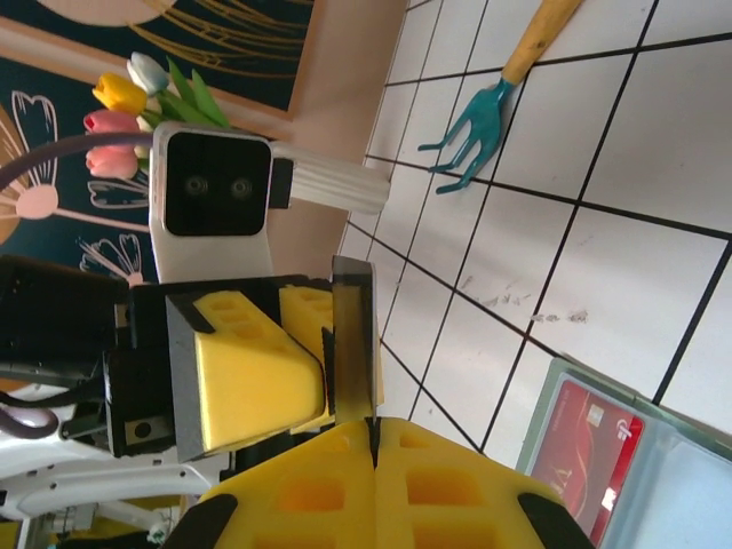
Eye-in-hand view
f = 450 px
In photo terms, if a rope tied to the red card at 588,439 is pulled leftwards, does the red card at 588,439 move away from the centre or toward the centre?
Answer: toward the centre
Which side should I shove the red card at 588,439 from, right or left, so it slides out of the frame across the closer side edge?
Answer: left
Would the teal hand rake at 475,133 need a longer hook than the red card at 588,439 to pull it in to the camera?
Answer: yes
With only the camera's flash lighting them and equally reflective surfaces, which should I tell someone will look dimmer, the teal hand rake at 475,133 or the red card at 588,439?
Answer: the teal hand rake
